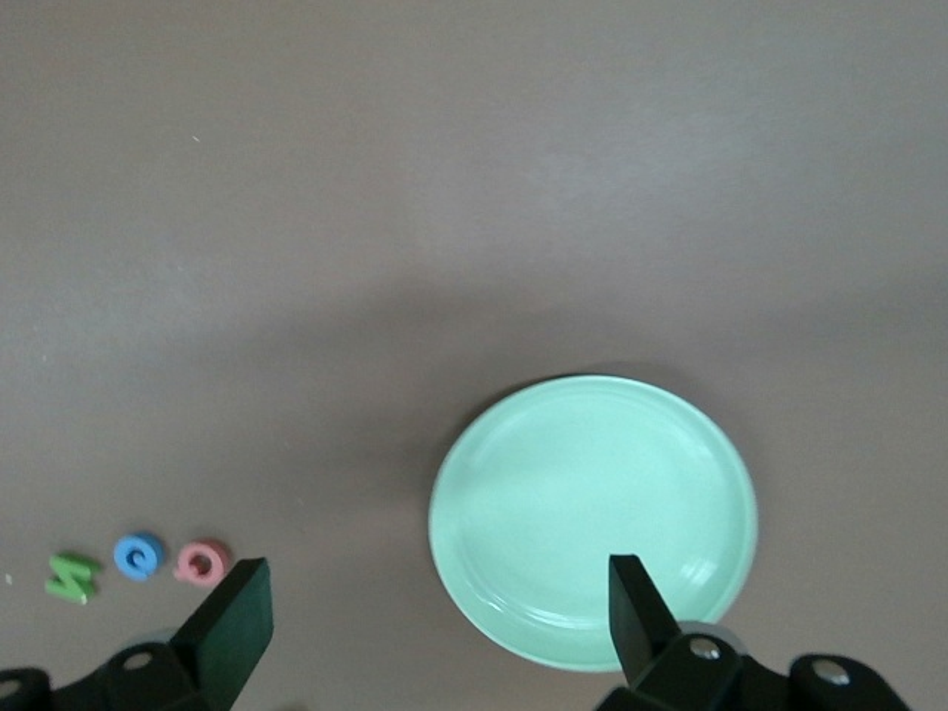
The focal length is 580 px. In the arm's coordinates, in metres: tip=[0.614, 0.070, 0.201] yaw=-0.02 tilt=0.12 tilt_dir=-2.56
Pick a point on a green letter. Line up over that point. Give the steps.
Green letter: pixel (71, 576)
Where the gripper would land: (488, 392)
Gap right in the image ≈ -0.302 m
Gap up in the image ≈ -0.138 m
Image right, in the arm's axes = (cos(yaw), sin(yaw)) = (cos(-0.02), sin(-0.02)) = (1.000, -0.020)
Image up, in the arm's axes = (-sin(yaw), cos(yaw)) = (0.020, 1.000)
Move = gap right × image right + gap up × image up = -0.302 × (1.000, -0.020) + (-0.138) × (0.020, 1.000) = (-0.305, -0.132) m
Goal = tip + move = (0.614, 0.070) + (-0.305, -0.132) = (0.309, -0.062) m
Distance to move = √((-0.305)² + (-0.132)²) = 0.332 m
Lined up before moving (within 0.02 m)? 0.332 ≥ 0.02, so no
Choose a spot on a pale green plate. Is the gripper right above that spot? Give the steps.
Pale green plate: pixel (593, 510)
Where the gripper would land: (488, 392)
Gap right in the image ≈ 0.068 m
Gap up in the image ≈ -0.079 m
Image right, in the arm's axes = (cos(yaw), sin(yaw)) = (cos(-0.02), sin(-0.02)) = (1.000, -0.020)
Image up, in the arm's axes = (-sin(yaw), cos(yaw)) = (0.020, 1.000)
Move = gap right × image right + gap up × image up = 0.068 × (1.000, -0.020) + (-0.079) × (0.020, 1.000) = (0.066, -0.080) m
Goal = tip + move = (0.614, 0.070) + (0.066, -0.080) = (0.680, -0.010) m
Distance to move = √(0.066² + (-0.080)²) = 0.104 m
Lined up (within 0.02 m)? 0.104 ≥ 0.02, so no
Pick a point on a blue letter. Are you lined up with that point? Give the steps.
Blue letter: pixel (137, 557)
Where the gripper would land: (488, 392)
Gap right in the image ≈ -0.252 m
Gap up in the image ≈ -0.122 m
Image right, in the arm's axes = (cos(yaw), sin(yaw)) = (cos(-0.02), sin(-0.02)) = (1.000, -0.020)
Image up, in the arm's axes = (-sin(yaw), cos(yaw)) = (0.020, 1.000)
Move = gap right × image right + gap up × image up = -0.252 × (1.000, -0.020) + (-0.122) × (0.020, 1.000) = (-0.254, -0.117) m
Goal = tip + move = (0.614, 0.070) + (-0.254, -0.117) = (0.360, -0.047) m
Distance to move = √((-0.254)² + (-0.117)²) = 0.280 m
Lined up (within 0.02 m)? 0.280 ≥ 0.02, so no
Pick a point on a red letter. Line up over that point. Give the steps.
Red letter: pixel (200, 560)
Where the gripper would land: (488, 392)
Gap right in the image ≈ -0.209 m
Gap up in the image ≈ -0.126 m
Image right, in the arm's axes = (cos(yaw), sin(yaw)) = (cos(-0.02), sin(-0.02)) = (1.000, -0.020)
Image up, in the arm's axes = (-sin(yaw), cos(yaw)) = (0.020, 1.000)
Move = gap right × image right + gap up × image up = -0.209 × (1.000, -0.020) + (-0.126) × (0.020, 1.000) = (-0.212, -0.122) m
Goal = tip + move = (0.614, 0.070) + (-0.212, -0.122) = (0.402, -0.052) m
Distance to move = √((-0.212)² + (-0.122)²) = 0.245 m
Lined up before moving (within 0.02 m)? 0.245 ≥ 0.02, so no
